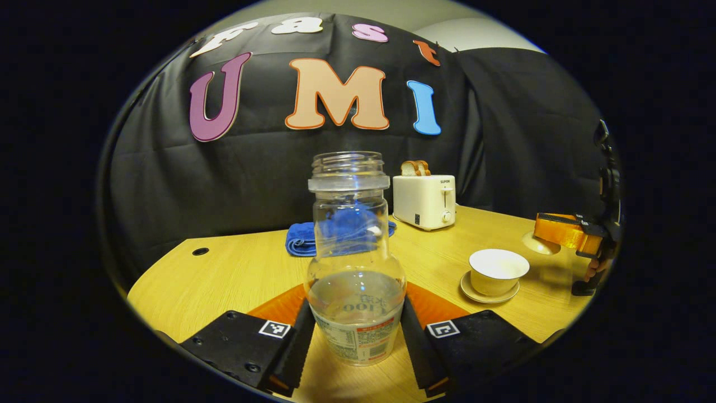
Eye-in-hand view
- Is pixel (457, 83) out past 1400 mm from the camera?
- no
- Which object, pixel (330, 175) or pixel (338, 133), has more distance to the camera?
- pixel (338, 133)
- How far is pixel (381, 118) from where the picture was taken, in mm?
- around 518 mm
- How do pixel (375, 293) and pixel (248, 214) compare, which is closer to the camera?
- pixel (375, 293)
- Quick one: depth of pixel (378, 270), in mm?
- around 89 mm
